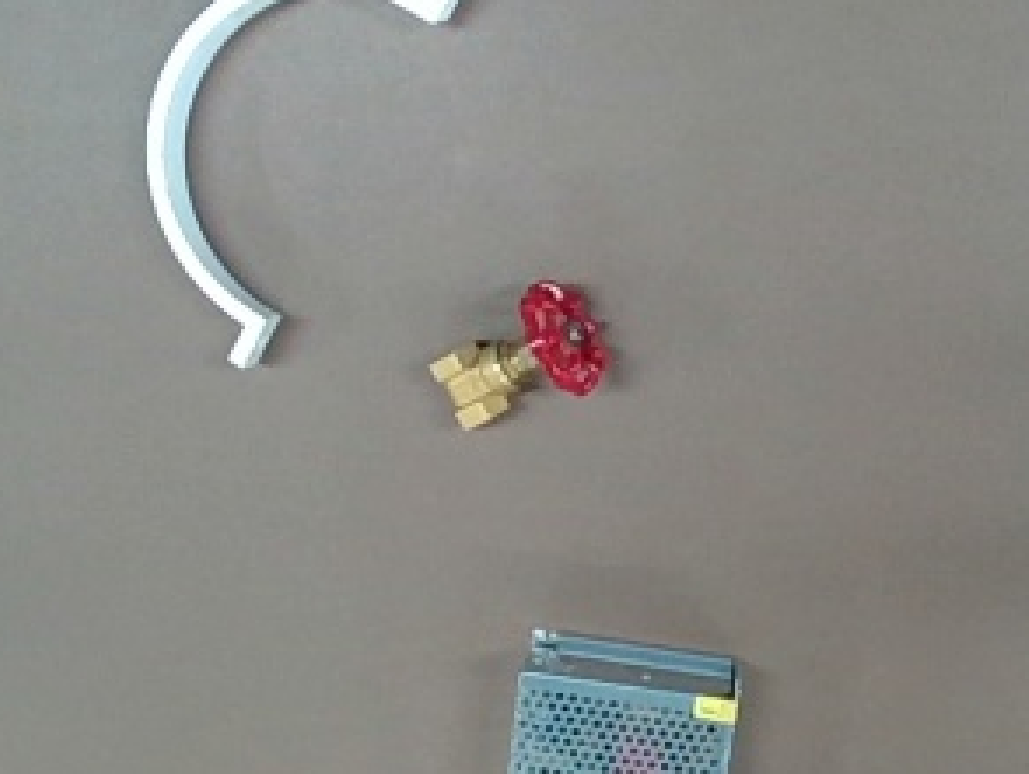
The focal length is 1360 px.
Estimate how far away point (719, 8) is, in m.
0.580
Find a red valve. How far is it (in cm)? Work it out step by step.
Location: (558, 313)
Opposite edges: (540, 280), (587, 390)
Size in pixels = √((587 - 540)² + (390 - 280)²) = 120 px
Physical size ≈ 5.0 cm
Depth = focal length × physical size / size in pixels = 1360 × 5.0 / 120 = 56.7 cm
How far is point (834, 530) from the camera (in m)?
0.625
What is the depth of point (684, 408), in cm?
61.7
